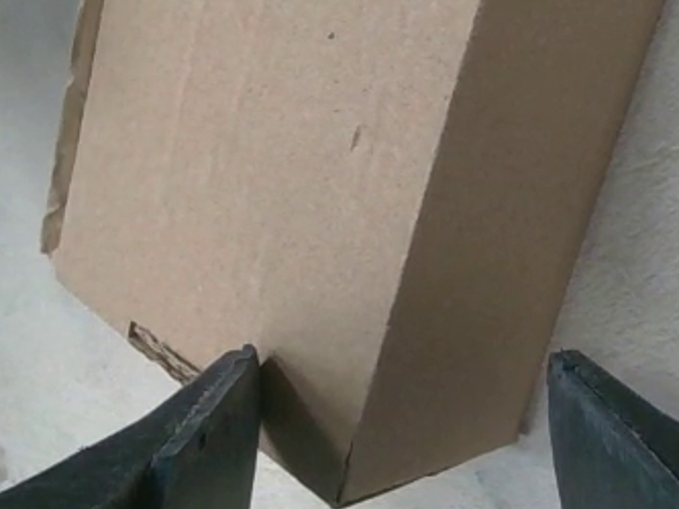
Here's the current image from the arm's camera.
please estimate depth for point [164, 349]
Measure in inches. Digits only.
6.8

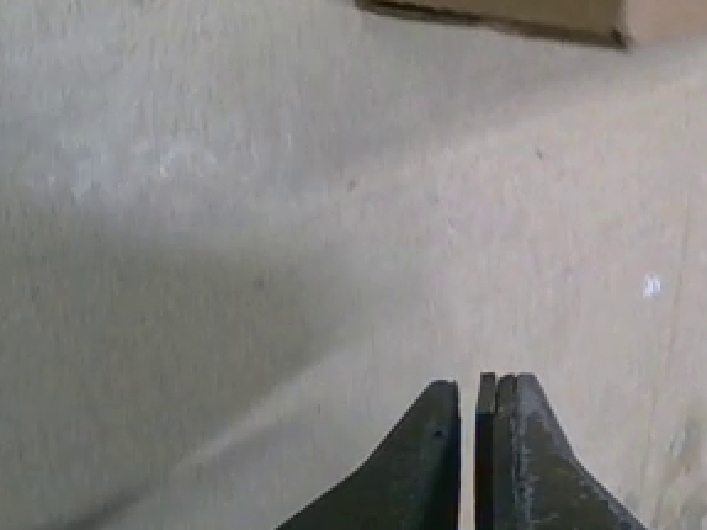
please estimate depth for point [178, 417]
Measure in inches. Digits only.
5.9

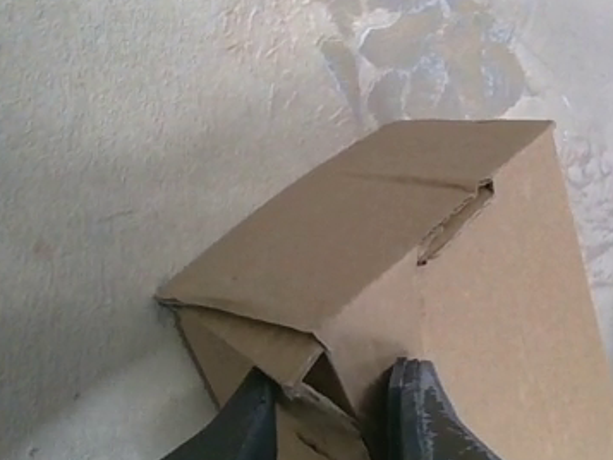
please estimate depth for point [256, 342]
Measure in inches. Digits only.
5.5

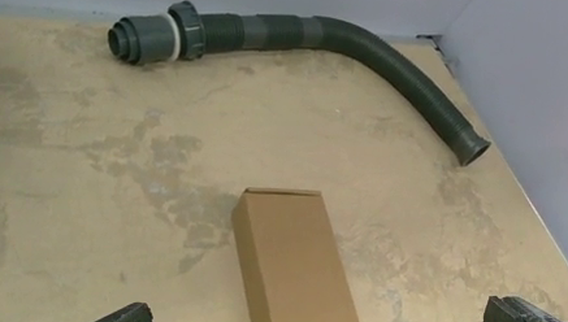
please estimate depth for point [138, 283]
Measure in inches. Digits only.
20.9

